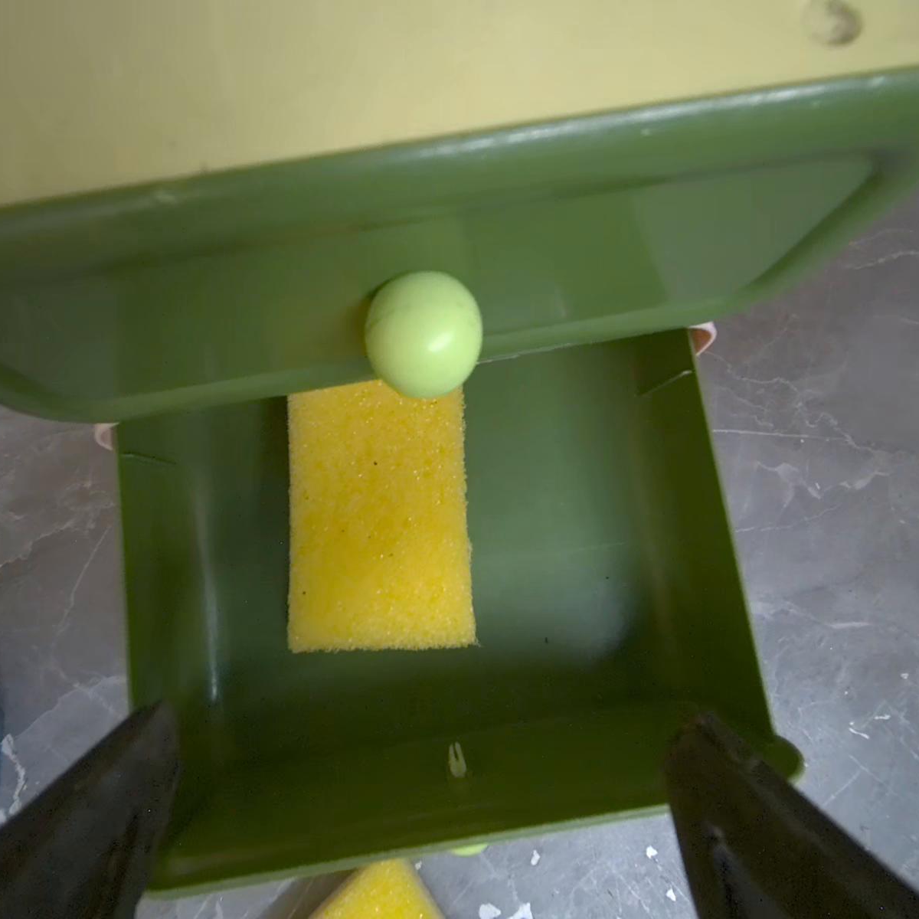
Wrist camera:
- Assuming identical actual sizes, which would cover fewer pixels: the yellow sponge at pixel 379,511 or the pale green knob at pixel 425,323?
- The yellow sponge
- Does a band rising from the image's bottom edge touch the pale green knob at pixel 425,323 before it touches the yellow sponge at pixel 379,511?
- No
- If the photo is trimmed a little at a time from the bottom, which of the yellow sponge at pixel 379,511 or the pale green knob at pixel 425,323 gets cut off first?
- The yellow sponge
